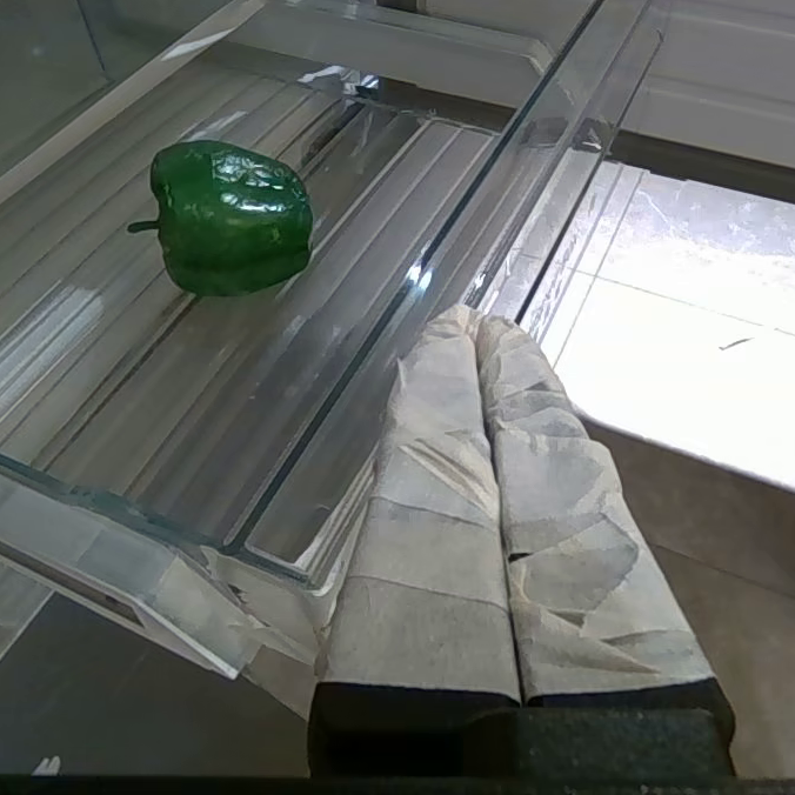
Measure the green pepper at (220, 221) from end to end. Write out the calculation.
Real span: about 8.2 cm
Edge pixels: (155, 198), (309, 253)
Span in the image = sqrt((309 - 155)^2 + (253 - 198)^2) = 164 px
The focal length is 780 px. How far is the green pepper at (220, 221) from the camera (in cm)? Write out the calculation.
Depth = focal length * real span / span in the image = 780 * 8.2 / 164 = 39.0 cm
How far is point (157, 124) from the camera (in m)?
0.55
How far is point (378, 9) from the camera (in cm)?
57.8
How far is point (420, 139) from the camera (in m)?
0.60
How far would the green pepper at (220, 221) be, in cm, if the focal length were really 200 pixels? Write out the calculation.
Depth = focal length * real span / span in the image = 200 * 8.2 / 164 = 10.0 cm
